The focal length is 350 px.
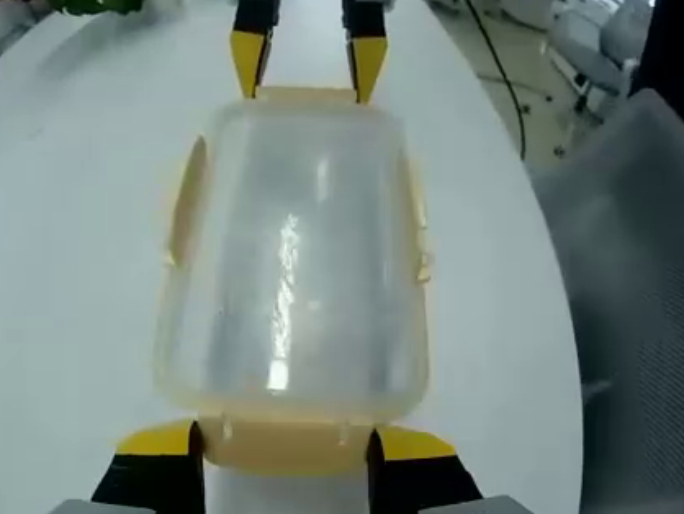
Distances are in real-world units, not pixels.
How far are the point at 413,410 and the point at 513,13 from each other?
3753mm

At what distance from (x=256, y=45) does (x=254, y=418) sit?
193 millimetres

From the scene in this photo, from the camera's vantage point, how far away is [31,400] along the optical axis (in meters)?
0.167

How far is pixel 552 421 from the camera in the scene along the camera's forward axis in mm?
204

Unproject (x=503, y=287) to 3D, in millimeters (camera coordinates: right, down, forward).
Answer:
(129, 23, 253)

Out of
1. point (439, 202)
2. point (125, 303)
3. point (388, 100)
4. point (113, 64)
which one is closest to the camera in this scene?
point (125, 303)

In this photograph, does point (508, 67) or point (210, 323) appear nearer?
point (210, 323)

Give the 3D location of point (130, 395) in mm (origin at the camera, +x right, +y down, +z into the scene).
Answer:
(-138, 94, 186)

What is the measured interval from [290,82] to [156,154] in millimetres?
173

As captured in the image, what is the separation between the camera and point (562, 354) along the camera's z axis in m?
0.230

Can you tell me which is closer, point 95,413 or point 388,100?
point 95,413

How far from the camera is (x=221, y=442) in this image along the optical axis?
3.89 inches

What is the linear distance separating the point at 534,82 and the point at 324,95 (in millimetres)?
2434

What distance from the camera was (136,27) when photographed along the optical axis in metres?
0.472

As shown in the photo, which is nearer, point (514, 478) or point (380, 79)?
point (514, 478)

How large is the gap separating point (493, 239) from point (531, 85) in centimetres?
226.9

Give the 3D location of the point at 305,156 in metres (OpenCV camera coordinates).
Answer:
(-0.024, -0.069, 0.229)

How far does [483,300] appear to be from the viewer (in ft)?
0.809

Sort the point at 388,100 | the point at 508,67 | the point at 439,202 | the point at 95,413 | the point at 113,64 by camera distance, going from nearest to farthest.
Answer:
the point at 95,413
the point at 439,202
the point at 388,100
the point at 113,64
the point at 508,67

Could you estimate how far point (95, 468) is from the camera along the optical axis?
0.155 meters

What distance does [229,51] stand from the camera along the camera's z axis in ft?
1.307

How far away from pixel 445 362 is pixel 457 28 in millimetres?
2816

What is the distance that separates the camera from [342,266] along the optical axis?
211 mm
